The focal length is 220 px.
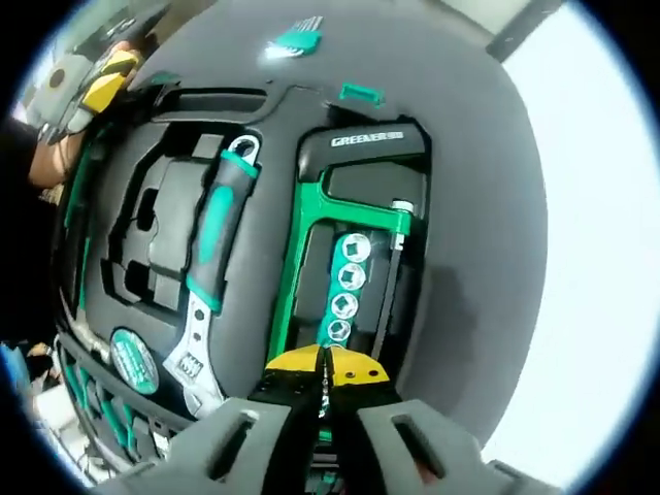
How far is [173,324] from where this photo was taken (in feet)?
0.353

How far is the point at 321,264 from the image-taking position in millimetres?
125

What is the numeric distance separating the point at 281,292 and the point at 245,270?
2.4 centimetres

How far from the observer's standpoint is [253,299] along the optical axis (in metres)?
0.118

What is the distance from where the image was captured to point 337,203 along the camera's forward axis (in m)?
0.131

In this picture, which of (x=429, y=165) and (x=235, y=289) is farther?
(x=429, y=165)

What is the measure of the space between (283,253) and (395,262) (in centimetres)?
6.9

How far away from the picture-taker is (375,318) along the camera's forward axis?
127 millimetres

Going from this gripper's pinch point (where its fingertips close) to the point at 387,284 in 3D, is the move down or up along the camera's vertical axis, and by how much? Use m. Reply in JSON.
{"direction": "up", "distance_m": 0.033}

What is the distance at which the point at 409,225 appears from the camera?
135 millimetres

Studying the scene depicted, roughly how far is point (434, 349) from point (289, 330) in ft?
0.364

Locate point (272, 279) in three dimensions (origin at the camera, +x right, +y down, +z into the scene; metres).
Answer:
(-0.031, 0.019, 0.120)

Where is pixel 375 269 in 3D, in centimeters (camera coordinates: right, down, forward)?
(2.9, 1.4, 12.9)

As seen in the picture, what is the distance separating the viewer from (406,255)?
13.4 cm

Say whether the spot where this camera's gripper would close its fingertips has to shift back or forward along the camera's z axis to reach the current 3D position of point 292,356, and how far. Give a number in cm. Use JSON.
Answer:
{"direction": "back", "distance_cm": 3.8}

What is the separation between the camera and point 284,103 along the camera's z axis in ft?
0.424

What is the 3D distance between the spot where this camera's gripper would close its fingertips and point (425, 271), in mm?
71

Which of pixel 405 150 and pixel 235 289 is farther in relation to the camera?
pixel 405 150

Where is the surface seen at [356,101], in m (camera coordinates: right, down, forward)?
(0.021, -0.110, 0.138)

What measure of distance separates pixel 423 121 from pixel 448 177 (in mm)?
54

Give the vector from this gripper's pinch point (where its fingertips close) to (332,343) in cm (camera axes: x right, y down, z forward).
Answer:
(-0.9, 0.2, -0.7)

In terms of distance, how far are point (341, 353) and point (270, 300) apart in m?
0.050

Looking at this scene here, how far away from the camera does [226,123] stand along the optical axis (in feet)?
0.398

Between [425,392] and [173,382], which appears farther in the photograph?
[425,392]

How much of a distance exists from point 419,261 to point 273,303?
0.312 ft
